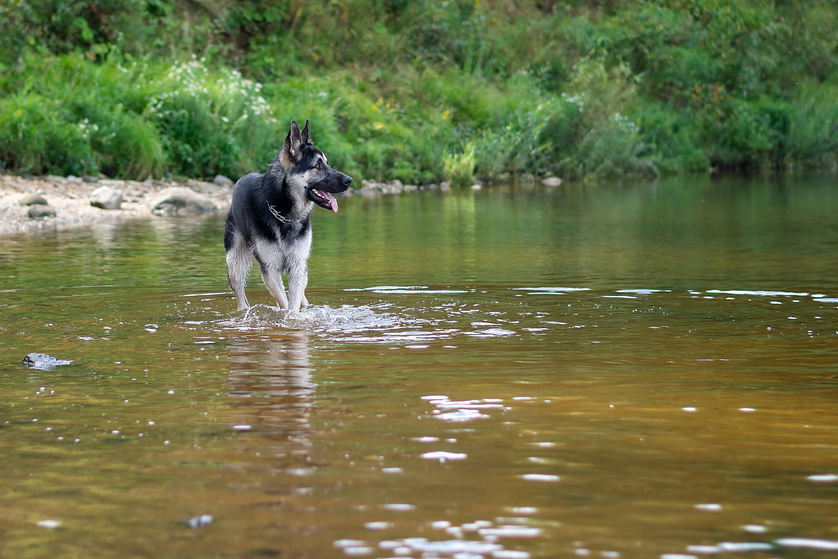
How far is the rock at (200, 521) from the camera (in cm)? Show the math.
Endpoints: (188, 524), (212, 517)
Actual size ≈ 8.3 cm
Apparent size = √((212 − 188)² + (524 − 517)²) = 25 px
Focal length ≈ 1050 px
Distance from the camera = focal length × actual size ÷ apparent size = 1050 × 8.3 ÷ 25 = 348.6 cm
